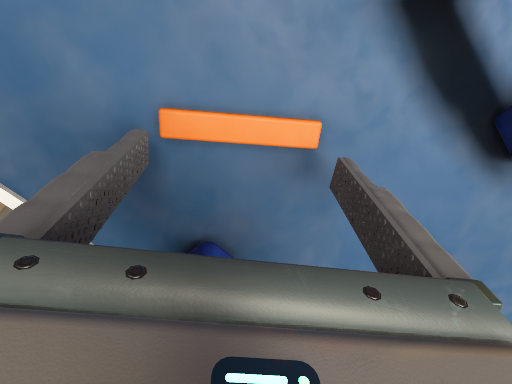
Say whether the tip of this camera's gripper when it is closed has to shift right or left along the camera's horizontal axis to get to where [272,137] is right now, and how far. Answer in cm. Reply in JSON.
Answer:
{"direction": "right", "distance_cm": 2.1}

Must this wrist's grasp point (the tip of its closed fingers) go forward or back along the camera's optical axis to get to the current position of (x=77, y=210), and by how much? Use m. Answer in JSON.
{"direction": "back", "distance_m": 0.095}

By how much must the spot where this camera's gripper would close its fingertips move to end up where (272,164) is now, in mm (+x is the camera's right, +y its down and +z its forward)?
(22, 0, 35)

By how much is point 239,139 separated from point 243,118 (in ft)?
0.052

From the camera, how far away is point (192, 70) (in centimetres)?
20.6

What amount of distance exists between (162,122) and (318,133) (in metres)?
0.115

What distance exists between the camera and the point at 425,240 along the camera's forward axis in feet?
0.410

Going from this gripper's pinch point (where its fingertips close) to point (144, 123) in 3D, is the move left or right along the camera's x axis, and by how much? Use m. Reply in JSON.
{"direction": "left", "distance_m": 0.074}

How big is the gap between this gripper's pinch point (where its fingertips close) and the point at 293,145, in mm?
44

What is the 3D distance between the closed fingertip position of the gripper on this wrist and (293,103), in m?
0.058

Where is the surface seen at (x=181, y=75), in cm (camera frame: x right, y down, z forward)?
(-5.2, -8.1, 20.7)

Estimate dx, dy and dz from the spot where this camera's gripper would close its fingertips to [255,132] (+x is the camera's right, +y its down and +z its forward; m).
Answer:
(0.008, -0.022, 0.014)

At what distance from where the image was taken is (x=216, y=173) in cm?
24.3

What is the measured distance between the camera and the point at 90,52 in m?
0.197

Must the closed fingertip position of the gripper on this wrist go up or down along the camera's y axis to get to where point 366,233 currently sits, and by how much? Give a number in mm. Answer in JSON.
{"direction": "down", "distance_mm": 43}

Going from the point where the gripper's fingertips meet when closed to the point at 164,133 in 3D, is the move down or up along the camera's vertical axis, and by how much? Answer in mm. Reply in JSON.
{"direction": "up", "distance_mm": 21}

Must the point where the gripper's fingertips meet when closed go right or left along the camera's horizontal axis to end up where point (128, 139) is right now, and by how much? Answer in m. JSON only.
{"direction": "left", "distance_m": 0.066}

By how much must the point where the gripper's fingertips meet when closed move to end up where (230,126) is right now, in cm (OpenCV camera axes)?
(-1.0, -2.6, 1.0)

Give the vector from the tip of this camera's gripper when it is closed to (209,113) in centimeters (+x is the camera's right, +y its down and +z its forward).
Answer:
(-2.5, -3.4, 0.6)

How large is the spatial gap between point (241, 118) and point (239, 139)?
0.016m
